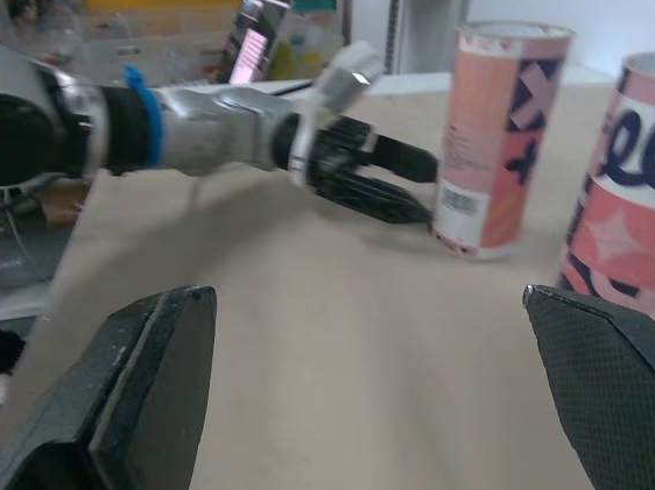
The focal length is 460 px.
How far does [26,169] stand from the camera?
0.271 meters

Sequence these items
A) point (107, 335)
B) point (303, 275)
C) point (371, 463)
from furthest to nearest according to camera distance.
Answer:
point (303, 275) > point (371, 463) > point (107, 335)

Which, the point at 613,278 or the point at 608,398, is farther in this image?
the point at 613,278

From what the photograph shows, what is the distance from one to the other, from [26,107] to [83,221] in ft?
0.424

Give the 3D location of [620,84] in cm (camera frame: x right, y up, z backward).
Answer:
(13.2, 7.2, -20.6)

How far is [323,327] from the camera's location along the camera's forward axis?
276 mm

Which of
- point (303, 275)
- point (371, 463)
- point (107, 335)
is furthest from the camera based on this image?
point (303, 275)

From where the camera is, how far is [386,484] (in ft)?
0.637

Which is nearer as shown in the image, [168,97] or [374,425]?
[374,425]

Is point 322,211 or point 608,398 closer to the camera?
point 608,398

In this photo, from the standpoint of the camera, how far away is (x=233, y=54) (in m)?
1.056

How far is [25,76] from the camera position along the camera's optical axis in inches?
10.83

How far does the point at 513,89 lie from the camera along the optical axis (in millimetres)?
263

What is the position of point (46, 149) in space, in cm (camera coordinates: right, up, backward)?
(-16.9, 5.8, -27.4)

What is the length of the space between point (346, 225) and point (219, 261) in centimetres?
10.8

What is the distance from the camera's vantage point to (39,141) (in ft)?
0.882

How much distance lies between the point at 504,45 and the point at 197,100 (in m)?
0.226

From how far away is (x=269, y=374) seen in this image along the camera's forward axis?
24.5 cm

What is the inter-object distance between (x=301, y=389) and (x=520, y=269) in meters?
0.186

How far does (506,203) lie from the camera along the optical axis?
0.304m

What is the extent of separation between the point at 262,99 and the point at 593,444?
0.365 m

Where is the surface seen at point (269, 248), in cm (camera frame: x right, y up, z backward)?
(-4.4, -0.3, -34.7)

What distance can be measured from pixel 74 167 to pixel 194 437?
28.1 centimetres
